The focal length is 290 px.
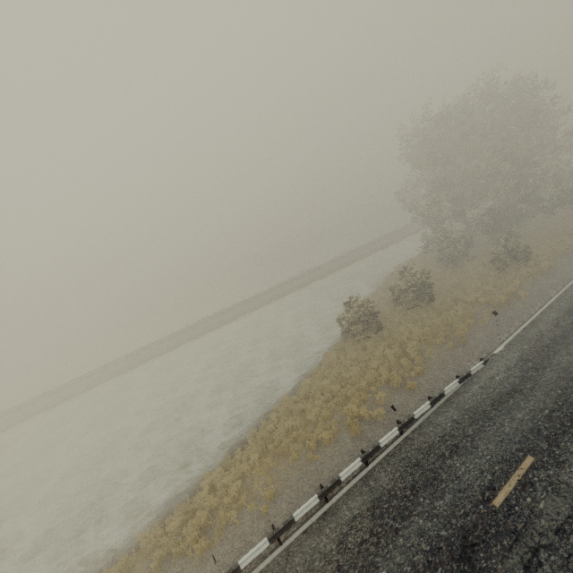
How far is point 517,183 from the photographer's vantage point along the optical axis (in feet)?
83.0

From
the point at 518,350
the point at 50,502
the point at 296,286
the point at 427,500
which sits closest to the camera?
the point at 427,500

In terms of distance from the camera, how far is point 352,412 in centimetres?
1404

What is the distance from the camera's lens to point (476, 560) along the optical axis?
737cm

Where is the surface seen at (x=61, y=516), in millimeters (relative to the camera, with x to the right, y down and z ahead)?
(-12004, 12243, 15273)

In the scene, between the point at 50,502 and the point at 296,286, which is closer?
the point at 50,502

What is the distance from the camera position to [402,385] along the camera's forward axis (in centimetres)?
1487

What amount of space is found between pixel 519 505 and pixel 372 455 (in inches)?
170

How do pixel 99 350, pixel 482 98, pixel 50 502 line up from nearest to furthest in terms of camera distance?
pixel 50 502 → pixel 482 98 → pixel 99 350

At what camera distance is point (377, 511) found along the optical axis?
933 centimetres

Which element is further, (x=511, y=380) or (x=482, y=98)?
(x=482, y=98)

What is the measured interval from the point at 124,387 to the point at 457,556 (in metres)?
31.4

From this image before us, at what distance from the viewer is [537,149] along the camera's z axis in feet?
82.5

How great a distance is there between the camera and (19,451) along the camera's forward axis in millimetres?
24531

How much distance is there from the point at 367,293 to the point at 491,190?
1601 cm

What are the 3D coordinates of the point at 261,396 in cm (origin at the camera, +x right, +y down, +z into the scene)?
(-164, 732, 1911)

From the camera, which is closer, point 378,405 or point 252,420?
point 378,405

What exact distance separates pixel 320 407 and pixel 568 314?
14117mm

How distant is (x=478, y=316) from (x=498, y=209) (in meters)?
14.2

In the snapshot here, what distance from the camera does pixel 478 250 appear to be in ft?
95.9

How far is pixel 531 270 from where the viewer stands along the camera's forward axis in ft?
68.7

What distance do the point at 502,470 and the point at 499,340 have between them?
27.6 feet
